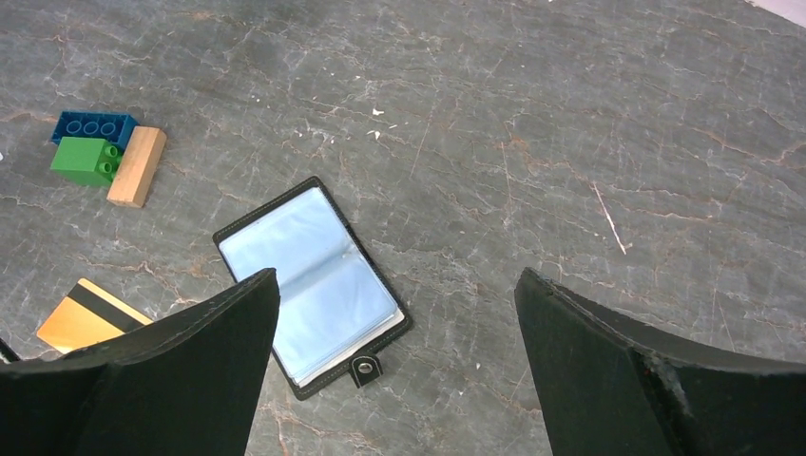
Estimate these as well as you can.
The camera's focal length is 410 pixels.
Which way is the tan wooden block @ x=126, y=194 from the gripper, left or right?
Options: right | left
left
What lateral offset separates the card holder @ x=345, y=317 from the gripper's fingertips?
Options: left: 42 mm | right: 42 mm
left: 42 mm
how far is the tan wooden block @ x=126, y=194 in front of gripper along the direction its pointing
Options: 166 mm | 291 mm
166 mm
